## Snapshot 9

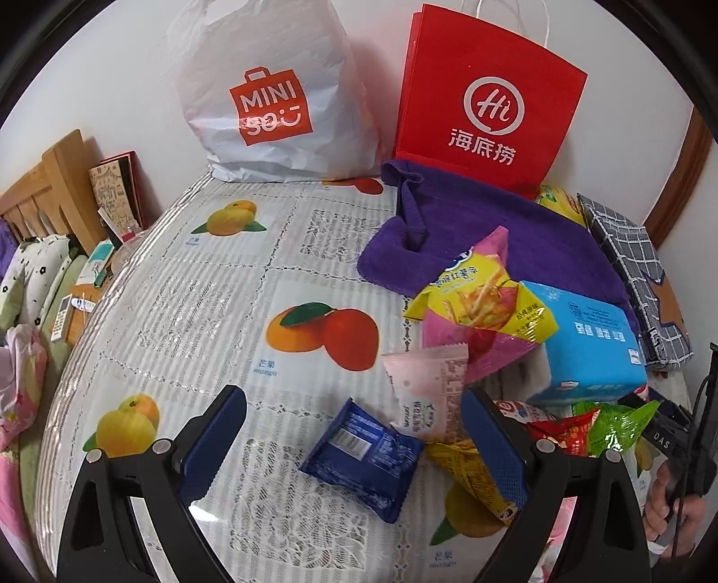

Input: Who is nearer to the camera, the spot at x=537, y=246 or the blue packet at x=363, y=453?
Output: The blue packet at x=363, y=453 is closer to the camera.
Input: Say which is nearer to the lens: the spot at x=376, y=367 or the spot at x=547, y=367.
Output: I'd say the spot at x=547, y=367.
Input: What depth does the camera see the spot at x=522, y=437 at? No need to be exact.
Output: Somewhere near 69 millimetres.
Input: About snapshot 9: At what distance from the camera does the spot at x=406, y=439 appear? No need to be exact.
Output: Approximately 145 millimetres.
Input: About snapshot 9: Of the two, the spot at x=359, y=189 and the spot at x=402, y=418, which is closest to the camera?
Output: The spot at x=402, y=418.
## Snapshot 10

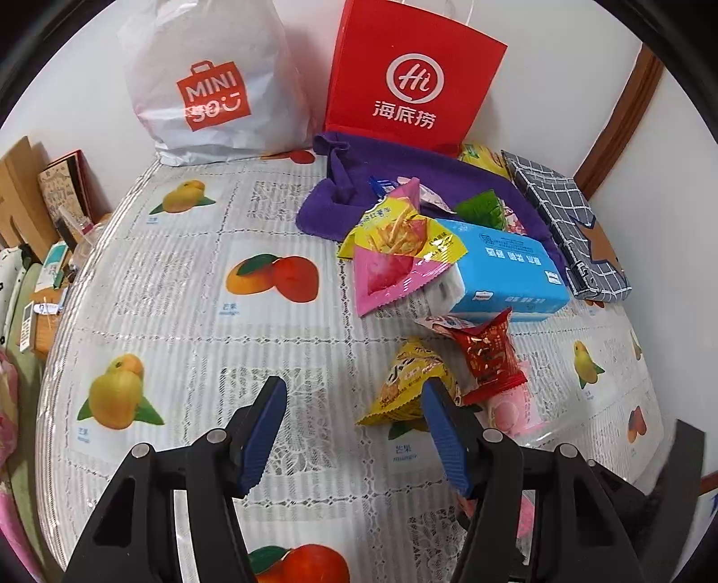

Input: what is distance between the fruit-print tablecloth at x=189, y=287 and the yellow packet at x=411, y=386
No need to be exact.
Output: ~196 millimetres
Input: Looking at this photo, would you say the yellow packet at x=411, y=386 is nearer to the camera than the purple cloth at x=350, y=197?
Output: Yes
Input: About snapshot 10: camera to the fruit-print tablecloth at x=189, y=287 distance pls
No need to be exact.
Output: 210 millimetres.
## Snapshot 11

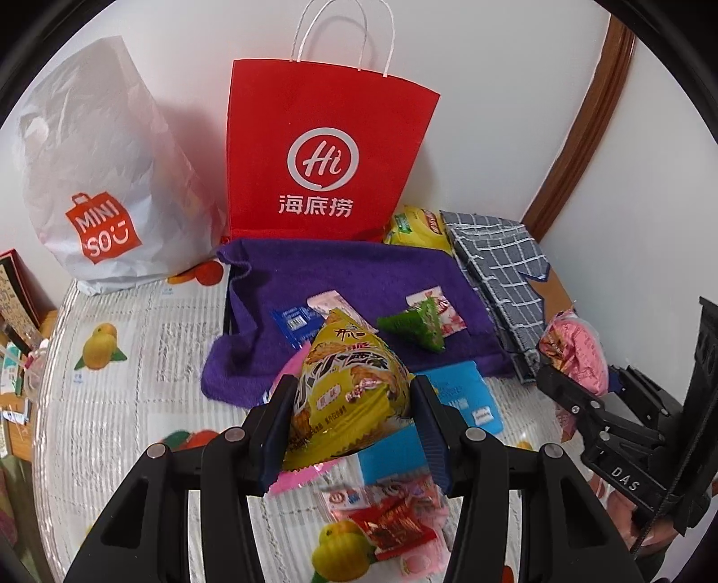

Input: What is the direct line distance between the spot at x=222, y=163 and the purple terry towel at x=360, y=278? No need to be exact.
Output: Estimated: 269 millimetres.
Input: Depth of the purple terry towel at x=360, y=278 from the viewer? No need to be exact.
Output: Maybe 386 millimetres.
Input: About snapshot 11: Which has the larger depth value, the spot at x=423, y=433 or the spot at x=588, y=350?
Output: The spot at x=588, y=350 is further away.
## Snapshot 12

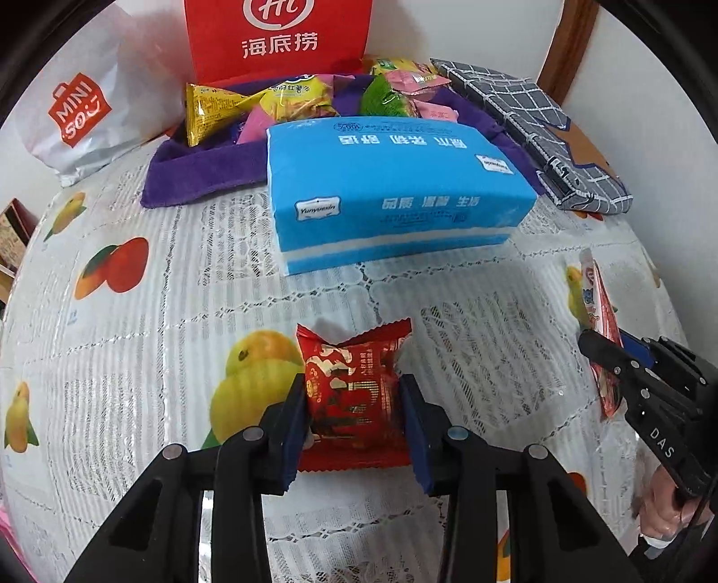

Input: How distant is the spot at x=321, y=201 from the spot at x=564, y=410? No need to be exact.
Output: Straight line: 174 millimetres.
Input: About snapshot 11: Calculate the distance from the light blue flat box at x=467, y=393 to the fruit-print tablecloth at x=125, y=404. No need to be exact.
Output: approx 346 millimetres
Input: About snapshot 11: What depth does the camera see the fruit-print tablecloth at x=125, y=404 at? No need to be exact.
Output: Looks like 199 millimetres.
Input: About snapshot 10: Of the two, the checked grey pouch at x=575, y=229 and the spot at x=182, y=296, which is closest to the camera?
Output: The spot at x=182, y=296 is nearer the lens.
